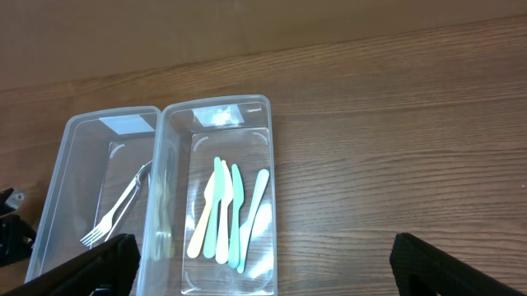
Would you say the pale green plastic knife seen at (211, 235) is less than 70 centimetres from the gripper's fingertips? yes
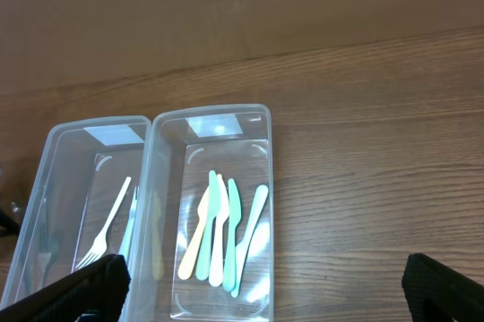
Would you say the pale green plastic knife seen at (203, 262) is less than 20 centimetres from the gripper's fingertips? no
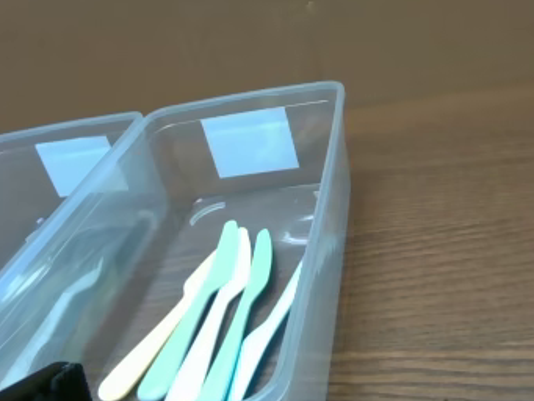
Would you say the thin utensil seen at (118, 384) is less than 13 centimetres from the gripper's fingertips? no
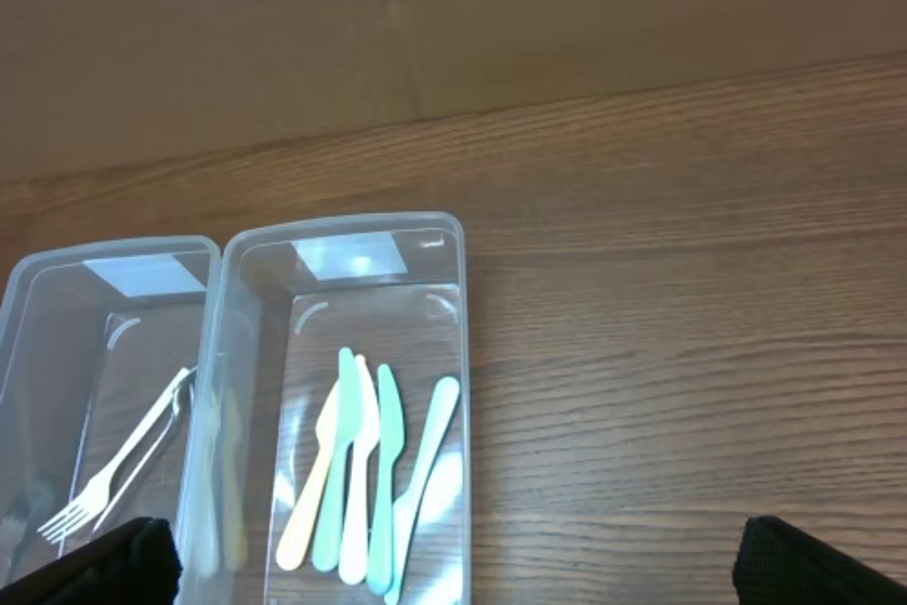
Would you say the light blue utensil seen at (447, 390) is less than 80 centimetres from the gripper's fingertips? yes
